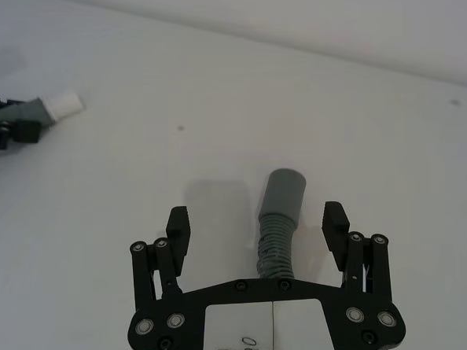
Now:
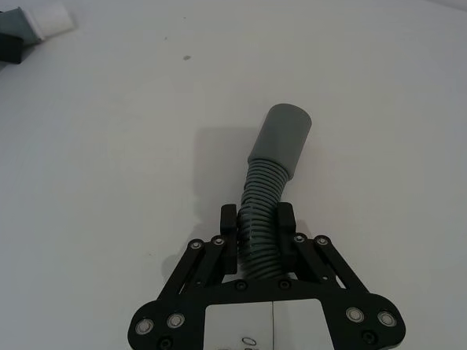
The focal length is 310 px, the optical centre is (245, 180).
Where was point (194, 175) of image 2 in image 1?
[197, 229]
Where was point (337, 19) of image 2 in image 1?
[306, 88]
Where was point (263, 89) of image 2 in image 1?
[250, 151]
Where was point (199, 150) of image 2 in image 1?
[199, 208]
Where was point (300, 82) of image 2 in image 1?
[280, 143]
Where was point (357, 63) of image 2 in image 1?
[326, 124]
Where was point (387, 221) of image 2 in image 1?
hidden
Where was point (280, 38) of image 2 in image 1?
[260, 107]
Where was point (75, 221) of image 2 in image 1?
[93, 280]
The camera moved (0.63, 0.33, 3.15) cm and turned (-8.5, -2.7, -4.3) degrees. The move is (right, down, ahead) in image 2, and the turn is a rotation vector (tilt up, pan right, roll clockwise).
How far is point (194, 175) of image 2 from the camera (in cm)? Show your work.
In image 1: (197, 229)
Lens distortion: small
Corrected for the turn = (197, 229) rotated by (8.5, 2.7, 4.3) degrees = (211, 179)
Parallax in x = 211 - 194 = 17 px
Pixels from centre = 211 - 245 = -34 px
Depth = (focal length · move right - pixels from centre · move ahead) / parallax = (310 · 0.63 - (-34) · 3.15) / 17 = (195.3 - (-107.1)) / 17 = 302.4 / 17 = 17.8 cm
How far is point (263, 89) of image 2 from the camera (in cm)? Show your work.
In image 1: (250, 151)
Lens distortion: small
Corrected for the turn = (250, 151) rotated by (8.5, 2.7, 4.3) degrees = (269, 105)
Parallax in y = 105 - 89 = 16 px
Pixels from centre = 105 - 180 = -75 px
Depth = (focal length · move down - pixels from centre · move ahead) / parallax = (310 · 0.33 - (-75) · 3.15) / 16 = (102.3 - (-236.25)) / 16 = 338.55 / 16 = 21.2 cm
